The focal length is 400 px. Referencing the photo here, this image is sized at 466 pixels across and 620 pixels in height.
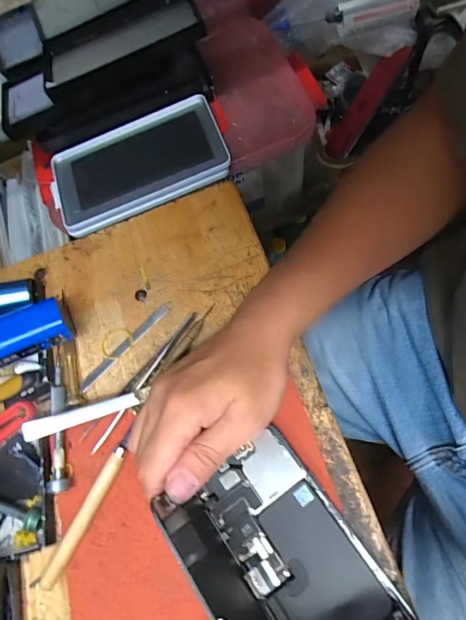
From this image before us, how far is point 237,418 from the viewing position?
24.4cm

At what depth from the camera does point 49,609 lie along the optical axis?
0.937 feet

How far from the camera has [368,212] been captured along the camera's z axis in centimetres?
30.4

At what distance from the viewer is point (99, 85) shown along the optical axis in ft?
1.28

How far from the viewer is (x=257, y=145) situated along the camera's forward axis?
418 millimetres

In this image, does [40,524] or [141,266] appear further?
[141,266]

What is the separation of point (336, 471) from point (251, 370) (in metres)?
0.10

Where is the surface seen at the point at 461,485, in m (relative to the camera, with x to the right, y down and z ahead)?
(0.249, 0.191, 0.431)

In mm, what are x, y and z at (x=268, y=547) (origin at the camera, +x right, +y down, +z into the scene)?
(24, 161, 268)

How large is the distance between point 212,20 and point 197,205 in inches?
10.34

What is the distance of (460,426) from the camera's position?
41.0 centimetres

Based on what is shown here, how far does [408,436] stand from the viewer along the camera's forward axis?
46.2cm

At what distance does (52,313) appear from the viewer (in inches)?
12.42

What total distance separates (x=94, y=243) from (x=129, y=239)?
34 millimetres

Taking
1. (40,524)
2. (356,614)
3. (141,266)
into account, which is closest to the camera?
(356,614)

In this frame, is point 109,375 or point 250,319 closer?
point 250,319

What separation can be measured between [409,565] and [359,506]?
0.28m

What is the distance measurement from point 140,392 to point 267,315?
120 millimetres

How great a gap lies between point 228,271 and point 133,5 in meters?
0.31

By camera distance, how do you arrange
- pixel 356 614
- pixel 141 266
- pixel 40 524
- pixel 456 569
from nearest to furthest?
pixel 356 614 < pixel 40 524 < pixel 141 266 < pixel 456 569

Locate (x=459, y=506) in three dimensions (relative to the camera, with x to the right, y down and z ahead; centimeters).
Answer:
(24.6, 21.4, 43.0)

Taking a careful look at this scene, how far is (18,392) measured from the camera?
0.32m

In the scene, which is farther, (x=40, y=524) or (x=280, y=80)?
(x=280, y=80)
